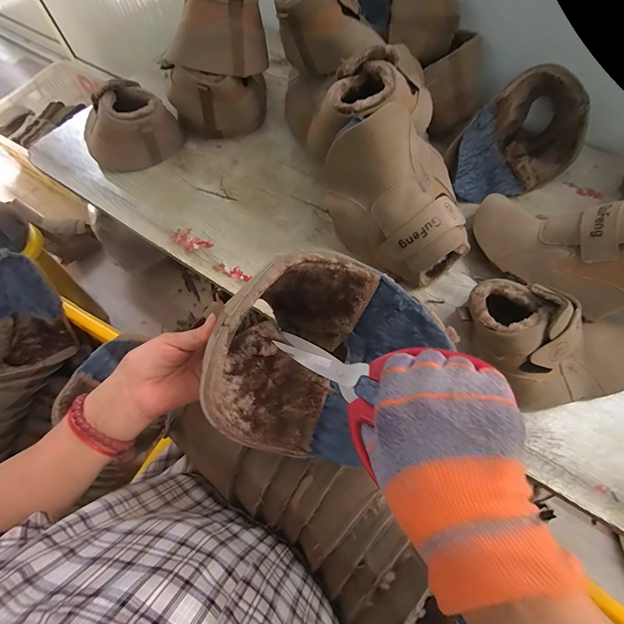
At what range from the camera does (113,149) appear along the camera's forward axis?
57.3cm

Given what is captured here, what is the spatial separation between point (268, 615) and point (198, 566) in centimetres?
5.9

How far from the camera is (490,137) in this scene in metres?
0.559

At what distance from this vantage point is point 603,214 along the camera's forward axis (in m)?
0.432

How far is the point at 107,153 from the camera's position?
58.4 cm

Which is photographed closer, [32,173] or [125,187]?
[125,187]

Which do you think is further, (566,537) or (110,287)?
(110,287)

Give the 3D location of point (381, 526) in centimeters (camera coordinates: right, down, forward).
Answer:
(6.1, 18.8, 29.3)

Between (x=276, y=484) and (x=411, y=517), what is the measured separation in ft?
0.622

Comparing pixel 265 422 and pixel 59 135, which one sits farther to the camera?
pixel 59 135

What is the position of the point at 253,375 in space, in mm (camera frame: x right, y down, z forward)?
(-56, 60, 320)

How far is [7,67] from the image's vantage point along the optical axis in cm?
179.0

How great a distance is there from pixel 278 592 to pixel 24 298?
2.161 ft

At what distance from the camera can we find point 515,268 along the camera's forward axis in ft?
1.575

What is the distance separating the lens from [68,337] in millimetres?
683

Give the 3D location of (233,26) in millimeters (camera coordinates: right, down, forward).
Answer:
(-113, -413, 484)

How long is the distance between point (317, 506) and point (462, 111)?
25.92 inches

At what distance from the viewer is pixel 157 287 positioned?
1.090 meters

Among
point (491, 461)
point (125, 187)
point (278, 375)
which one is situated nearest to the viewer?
point (491, 461)

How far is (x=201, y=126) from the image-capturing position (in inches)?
23.85

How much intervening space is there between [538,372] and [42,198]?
1.833m

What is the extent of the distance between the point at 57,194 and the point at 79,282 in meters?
0.450

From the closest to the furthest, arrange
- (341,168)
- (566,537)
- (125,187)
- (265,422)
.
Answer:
1. (265,422)
2. (341,168)
3. (125,187)
4. (566,537)
